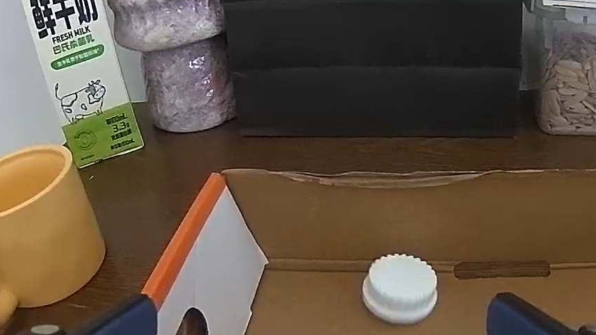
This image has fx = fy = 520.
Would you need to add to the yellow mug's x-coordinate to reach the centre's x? yes
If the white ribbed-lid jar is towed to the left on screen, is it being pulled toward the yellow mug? yes
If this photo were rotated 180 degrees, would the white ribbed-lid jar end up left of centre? yes
